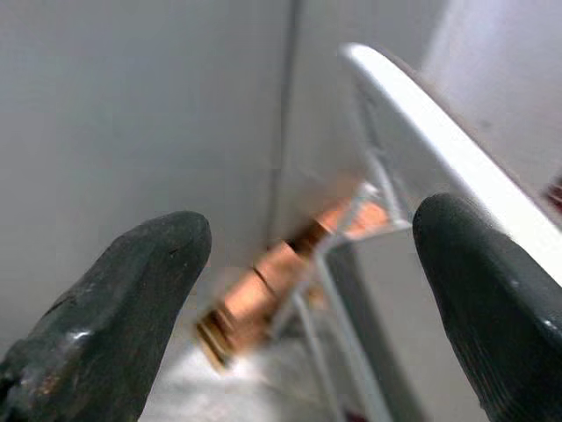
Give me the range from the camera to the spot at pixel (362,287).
That's 50.0 centimeters.
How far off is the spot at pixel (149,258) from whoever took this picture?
Estimated at 7.0 centimeters.
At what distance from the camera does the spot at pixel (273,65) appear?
Close to 42.6 centimeters.
